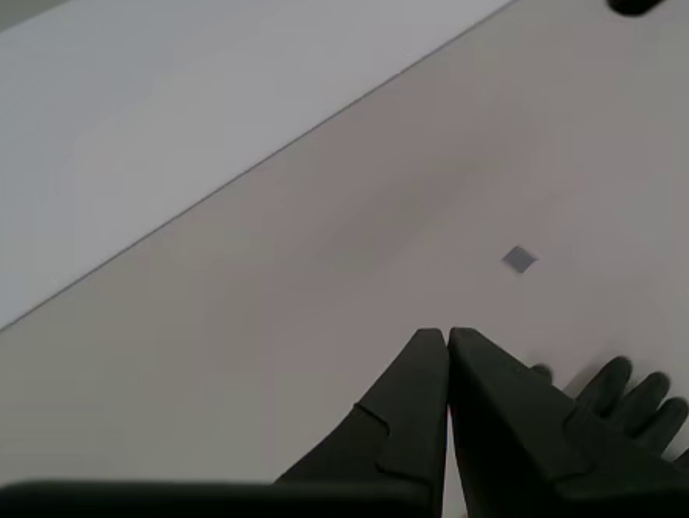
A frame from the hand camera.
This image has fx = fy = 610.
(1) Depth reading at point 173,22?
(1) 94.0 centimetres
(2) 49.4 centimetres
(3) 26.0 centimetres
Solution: 2
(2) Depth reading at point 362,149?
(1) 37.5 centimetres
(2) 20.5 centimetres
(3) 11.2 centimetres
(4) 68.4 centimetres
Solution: 4
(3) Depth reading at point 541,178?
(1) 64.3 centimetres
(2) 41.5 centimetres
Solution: 1
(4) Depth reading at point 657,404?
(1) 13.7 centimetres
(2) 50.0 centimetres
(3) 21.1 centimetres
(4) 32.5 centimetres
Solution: 2
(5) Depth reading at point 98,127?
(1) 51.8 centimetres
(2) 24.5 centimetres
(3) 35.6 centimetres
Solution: 1
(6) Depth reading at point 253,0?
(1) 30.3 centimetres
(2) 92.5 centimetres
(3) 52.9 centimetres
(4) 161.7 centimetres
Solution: 3
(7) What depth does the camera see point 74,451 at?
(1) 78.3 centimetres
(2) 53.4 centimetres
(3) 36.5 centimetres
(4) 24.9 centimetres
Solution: 2
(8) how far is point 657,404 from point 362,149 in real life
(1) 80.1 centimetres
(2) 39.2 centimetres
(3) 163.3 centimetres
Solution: 2
